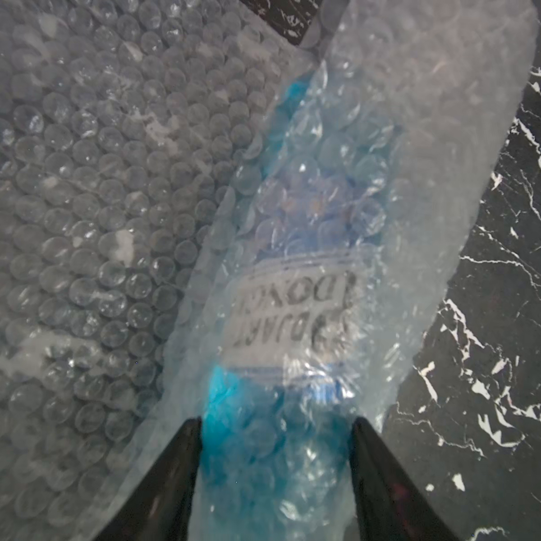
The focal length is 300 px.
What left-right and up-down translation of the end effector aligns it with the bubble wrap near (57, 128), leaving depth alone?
Left: 8.5 centimeters, up: 7.9 centimeters.
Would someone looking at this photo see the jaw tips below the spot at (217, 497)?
No.
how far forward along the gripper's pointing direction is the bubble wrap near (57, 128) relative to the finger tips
6.5 centimeters.
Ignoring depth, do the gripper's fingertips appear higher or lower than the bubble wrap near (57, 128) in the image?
Lower.
